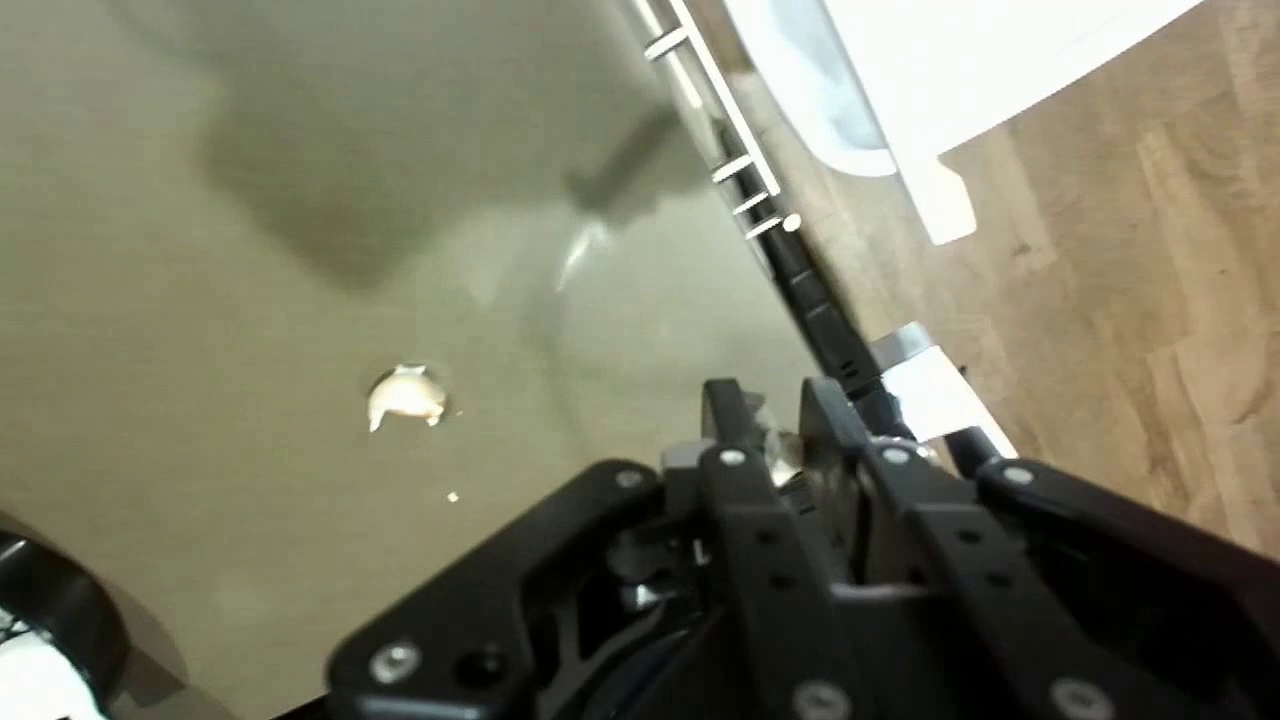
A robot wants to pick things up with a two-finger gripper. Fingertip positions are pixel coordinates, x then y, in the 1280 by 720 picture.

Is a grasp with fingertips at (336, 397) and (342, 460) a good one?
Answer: No

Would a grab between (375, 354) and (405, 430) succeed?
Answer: Yes

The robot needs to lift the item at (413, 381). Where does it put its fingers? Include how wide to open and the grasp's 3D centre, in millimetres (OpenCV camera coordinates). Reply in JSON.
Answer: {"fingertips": [[337, 384], [482, 401]], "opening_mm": 67, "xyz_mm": [-109, 14, 341]}

